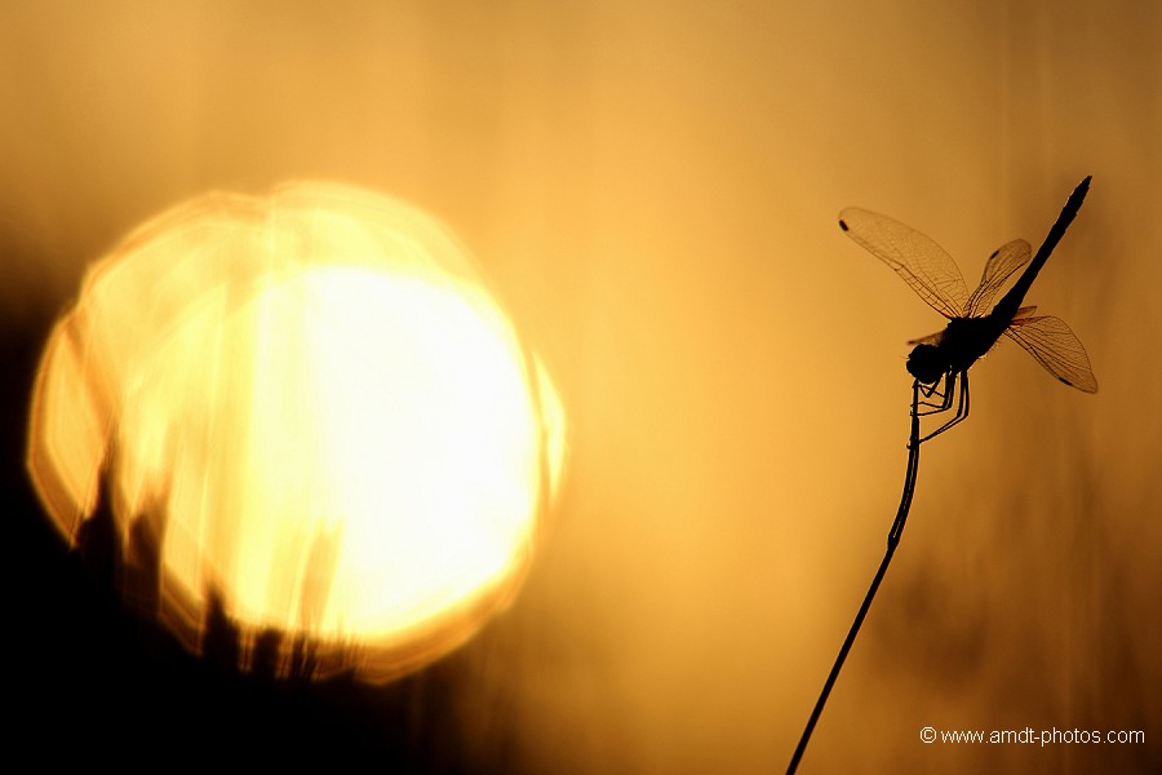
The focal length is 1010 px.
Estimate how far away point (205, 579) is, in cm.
20.0
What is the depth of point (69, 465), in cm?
20.0
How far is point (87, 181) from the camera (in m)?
0.219
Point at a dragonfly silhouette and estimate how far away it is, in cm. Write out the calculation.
Position in the image: (974, 306)
Endpoints: (839, 218), (1095, 384)
Apparent span = √((1095 - 839)² + (384 - 218)²) = 305 px
Actual span ≈ 4.5 cm
Distance = focal length × actual span / apparent span = 1010 × 4.5 / 305 = 14.9 cm
